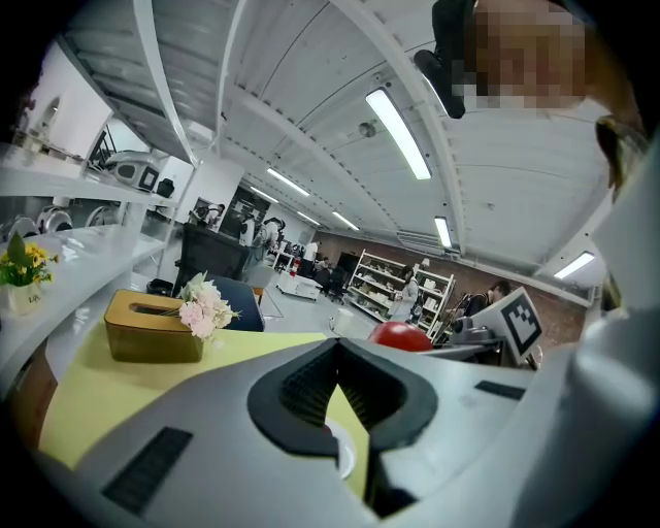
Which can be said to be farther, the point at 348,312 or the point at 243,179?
the point at 243,179

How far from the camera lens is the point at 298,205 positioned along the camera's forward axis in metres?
5.031

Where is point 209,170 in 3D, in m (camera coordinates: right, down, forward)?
(-3.628, -2.731, 3.526)

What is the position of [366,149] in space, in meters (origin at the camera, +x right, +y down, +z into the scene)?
(0.529, -1.757, 2.072)

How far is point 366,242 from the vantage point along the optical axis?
5.353m

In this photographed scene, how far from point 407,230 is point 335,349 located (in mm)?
4890

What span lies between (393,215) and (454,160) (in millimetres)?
2410

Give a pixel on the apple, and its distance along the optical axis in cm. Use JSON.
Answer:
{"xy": [401, 335], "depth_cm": 14.5}

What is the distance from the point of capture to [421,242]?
4040 millimetres

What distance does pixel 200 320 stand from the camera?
8.72 inches

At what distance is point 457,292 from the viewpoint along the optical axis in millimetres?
3327

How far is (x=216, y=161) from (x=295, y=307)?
189.71 inches

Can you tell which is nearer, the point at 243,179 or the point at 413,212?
the point at 413,212

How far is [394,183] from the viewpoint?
102.38 inches

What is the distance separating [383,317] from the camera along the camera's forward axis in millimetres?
4291

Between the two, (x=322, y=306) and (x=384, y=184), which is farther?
(x=322, y=306)

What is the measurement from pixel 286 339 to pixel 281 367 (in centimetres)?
55.6

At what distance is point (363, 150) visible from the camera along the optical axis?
212.0 cm
